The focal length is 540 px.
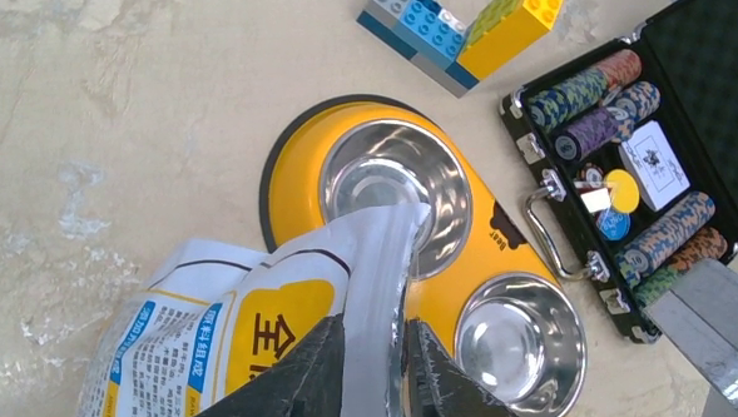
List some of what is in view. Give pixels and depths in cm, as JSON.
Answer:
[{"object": "bag", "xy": [241, 338], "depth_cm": 20.2}, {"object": "yellow bowl", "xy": [297, 157], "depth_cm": 44.7}, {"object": "worktop", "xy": [53, 125], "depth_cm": 41.0}]

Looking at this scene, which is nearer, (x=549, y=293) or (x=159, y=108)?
(x=159, y=108)

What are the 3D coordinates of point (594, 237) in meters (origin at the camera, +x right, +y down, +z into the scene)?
(0.229, 0.029, 0.531)

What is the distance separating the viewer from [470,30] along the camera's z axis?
526mm

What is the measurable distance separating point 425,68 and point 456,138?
0.076 metres

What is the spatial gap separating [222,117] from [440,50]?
0.209 metres

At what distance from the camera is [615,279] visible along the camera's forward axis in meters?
0.527

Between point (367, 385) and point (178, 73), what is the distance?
37.6 centimetres

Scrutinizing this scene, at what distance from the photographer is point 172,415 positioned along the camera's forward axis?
0.703ft

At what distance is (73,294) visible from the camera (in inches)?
15.25

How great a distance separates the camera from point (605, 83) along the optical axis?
58.0 centimetres

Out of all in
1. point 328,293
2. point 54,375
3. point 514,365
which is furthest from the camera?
point 514,365

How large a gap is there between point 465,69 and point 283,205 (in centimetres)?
22.1

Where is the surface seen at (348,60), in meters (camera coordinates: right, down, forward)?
(-0.018, -0.138, 0.519)

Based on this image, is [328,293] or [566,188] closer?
[328,293]

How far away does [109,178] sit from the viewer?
16.36 inches

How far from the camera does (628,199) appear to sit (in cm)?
58.2

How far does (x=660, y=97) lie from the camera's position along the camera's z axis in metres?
0.624
